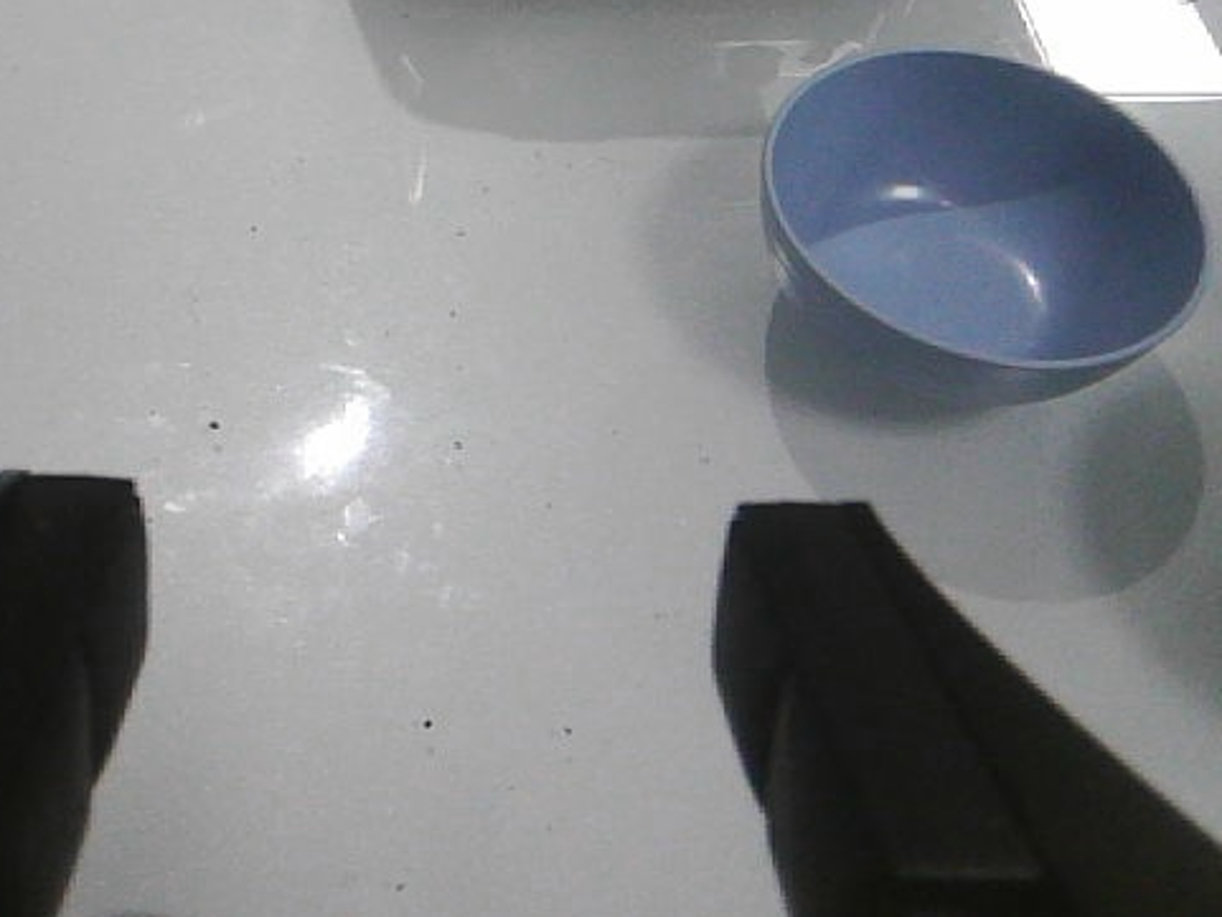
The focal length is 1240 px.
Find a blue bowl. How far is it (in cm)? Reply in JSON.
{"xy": [976, 222], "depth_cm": 44.8}
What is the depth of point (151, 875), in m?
0.317
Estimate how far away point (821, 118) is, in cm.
43.0
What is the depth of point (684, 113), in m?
0.494
